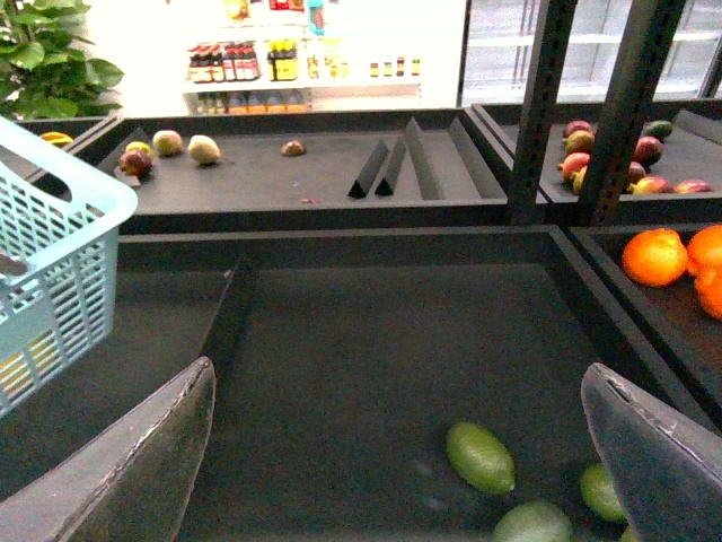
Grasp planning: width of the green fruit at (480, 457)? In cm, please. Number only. 5
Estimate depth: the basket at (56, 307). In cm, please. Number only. 40
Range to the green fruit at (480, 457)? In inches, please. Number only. 19
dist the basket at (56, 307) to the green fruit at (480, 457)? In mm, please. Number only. 439
